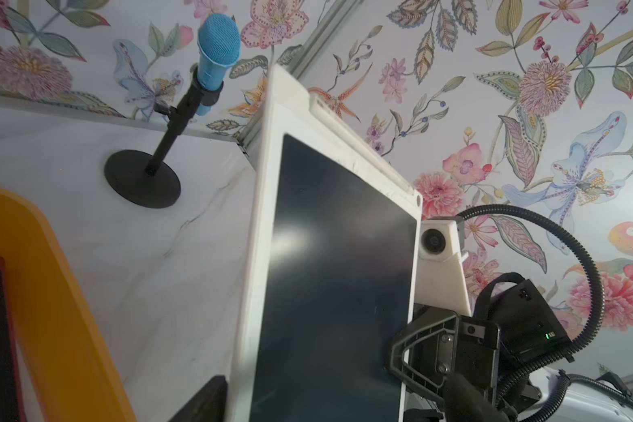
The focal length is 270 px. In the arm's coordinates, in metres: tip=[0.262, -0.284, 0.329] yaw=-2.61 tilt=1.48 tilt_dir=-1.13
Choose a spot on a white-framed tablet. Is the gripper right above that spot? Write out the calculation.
White-framed tablet: pixel (316, 399)
Where the gripper would land: (292, 419)
Gap right in the image ≈ 0.011 m
Gap up in the image ≈ 0.011 m
Image right, in the arm's axes = (cos(yaw), sin(yaw)) = (cos(-2.61), sin(-2.61)) = (-0.862, -0.507)
Image up, in the arm's axes = (-sin(yaw), cos(yaw)) = (0.507, -0.862)
Move = gap right × image right + gap up × image up = 0.011 × (-0.862, -0.507) + 0.011 × (0.507, -0.862) = (-0.004, -0.015) m
Goal = tip + move = (0.262, -0.284) + (-0.004, -0.015) = (0.258, -0.299) m
Distance to move = √((-0.004)² + (-0.015)²) = 0.016 m
Lined up (within 0.02 m)? 0.016 < 0.02, so yes
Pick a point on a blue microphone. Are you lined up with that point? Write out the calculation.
Blue microphone: pixel (217, 36)
Where the gripper would land: (292, 419)
Gap right in the image ≈ -0.169 m
Gap up in the image ≈ 0.332 m
Image right, in the arm's axes = (cos(yaw), sin(yaw)) = (cos(-2.61), sin(-2.61)) = (-0.862, -0.507)
Image up, in the arm's axes = (-sin(yaw), cos(yaw)) = (0.507, -0.862)
Move = gap right × image right + gap up × image up = -0.169 × (-0.862, -0.507) + 0.332 × (0.507, -0.862) = (0.314, -0.201) m
Goal = tip + move = (0.262, -0.284) + (0.314, -0.201) = (0.576, -0.485) m
Distance to move = √(0.314² + (-0.201)²) = 0.373 m
Lined up (within 0.02 m)? 0.373 ≥ 0.02, so no
